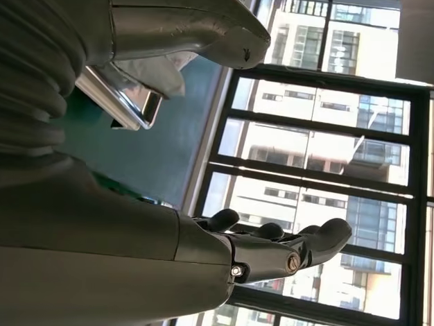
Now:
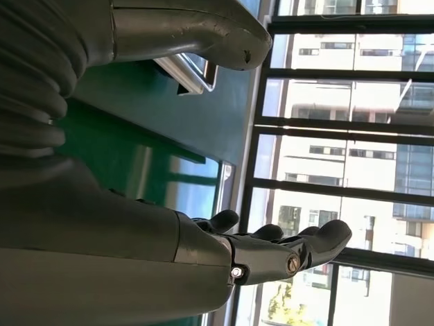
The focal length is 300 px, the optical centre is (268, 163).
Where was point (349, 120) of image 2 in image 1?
[303, 167]
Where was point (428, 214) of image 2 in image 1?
[374, 265]
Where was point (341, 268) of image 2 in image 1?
[283, 319]
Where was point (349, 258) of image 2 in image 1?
[293, 309]
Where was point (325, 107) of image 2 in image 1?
[284, 151]
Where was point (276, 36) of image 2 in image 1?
[242, 79]
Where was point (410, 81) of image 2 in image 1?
[363, 137]
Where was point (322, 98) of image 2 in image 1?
[281, 143]
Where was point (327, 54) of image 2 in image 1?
[289, 102]
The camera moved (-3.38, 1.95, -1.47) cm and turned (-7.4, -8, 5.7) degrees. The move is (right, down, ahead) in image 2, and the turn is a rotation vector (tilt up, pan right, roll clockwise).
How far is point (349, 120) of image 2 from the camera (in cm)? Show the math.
Match in image 1: (303, 167)
Lens distortion: small
With the camera's turn undone = (303, 167) rotated by (7.4, 8, -5.7) degrees = (345, 122)
Parallax in x = 345 − 349 = -4 px, too small to triangulate
Depth ≈ 277.9 cm
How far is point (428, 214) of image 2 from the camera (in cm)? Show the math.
Match in image 1: (374, 265)
Lens distortion: small
With the camera's turn undone = (374, 265) rotated by (7.4, 8, -5.7) degrees = (428, 215)
Parallax in y = 215 − 214 = 1 px, too small to triangulate
Depth ≈ 240.7 cm
